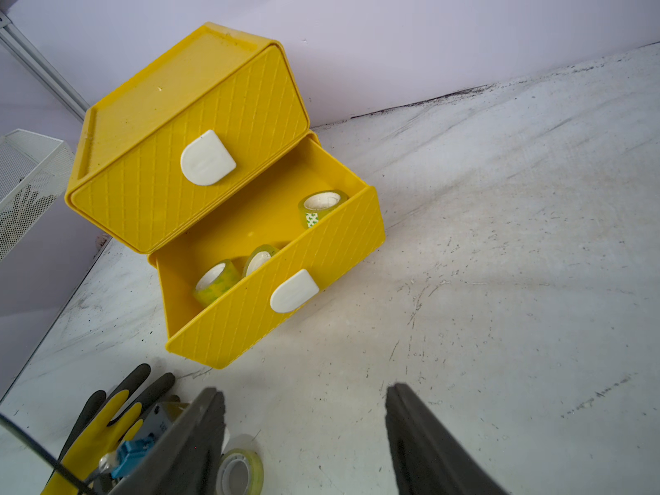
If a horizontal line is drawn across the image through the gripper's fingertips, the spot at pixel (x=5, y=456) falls below it.
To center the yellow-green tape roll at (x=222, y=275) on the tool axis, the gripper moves 7.5 centimetres left and 5.2 centimetres down.
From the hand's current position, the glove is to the left.
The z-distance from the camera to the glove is 30.9 centimetres.
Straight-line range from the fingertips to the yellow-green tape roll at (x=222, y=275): 17.7 centimetres.
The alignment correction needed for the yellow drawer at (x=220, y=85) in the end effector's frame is 6.1 centimetres left and 9.3 centimetres up.
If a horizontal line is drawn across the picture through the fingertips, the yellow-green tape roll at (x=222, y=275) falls above it.
